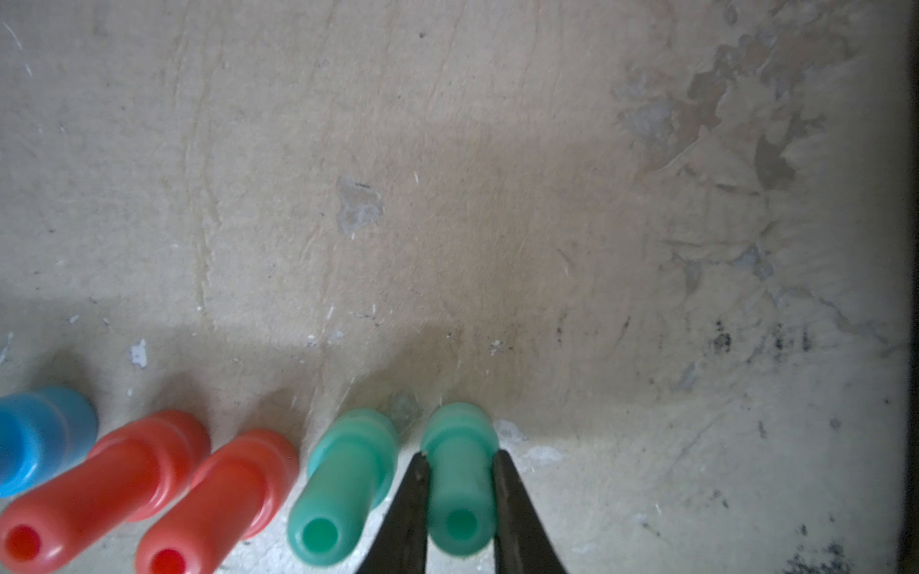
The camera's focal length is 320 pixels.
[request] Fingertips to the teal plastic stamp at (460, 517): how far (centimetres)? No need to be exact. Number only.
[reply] 2
